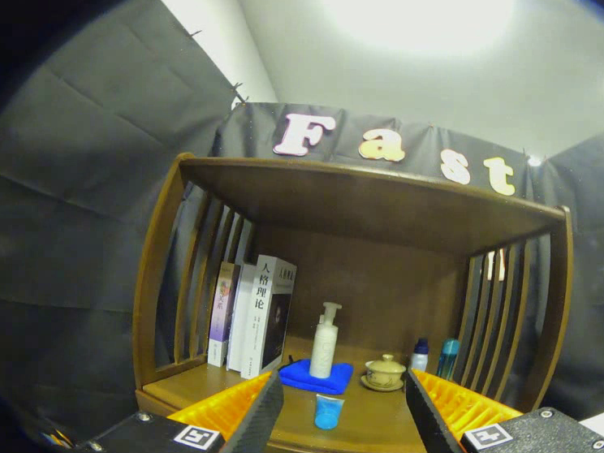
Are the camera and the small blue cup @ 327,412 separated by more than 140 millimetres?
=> Yes.
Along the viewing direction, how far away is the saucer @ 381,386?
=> 404 millimetres.
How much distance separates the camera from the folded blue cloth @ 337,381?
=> 420 millimetres.
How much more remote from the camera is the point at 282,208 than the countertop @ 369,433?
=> 260 millimetres.
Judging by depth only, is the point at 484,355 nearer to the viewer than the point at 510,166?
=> Yes.
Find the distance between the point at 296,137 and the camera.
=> 1710 millimetres.
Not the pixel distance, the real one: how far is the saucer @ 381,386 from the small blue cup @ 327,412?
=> 186 millimetres.
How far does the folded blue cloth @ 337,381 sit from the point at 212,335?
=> 262 millimetres.
